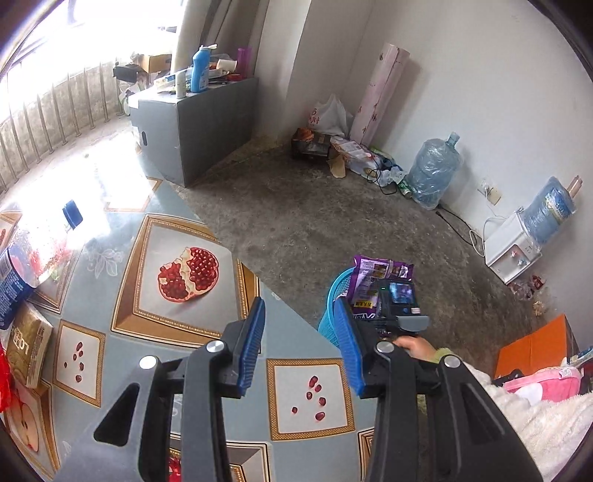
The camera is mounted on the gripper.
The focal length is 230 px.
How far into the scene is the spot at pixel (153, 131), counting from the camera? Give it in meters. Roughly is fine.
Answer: That's 0.71 meters.
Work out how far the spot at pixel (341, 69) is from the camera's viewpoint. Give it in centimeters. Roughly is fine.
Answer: Close to 110 centimeters.
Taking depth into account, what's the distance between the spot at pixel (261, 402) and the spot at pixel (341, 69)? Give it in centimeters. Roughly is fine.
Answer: I'd say 161 centimeters.
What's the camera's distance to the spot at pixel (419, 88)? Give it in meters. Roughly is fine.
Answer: Estimated at 1.00 meters.
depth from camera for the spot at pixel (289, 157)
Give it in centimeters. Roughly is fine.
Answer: Approximately 120 centimeters.
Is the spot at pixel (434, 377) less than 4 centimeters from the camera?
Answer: No
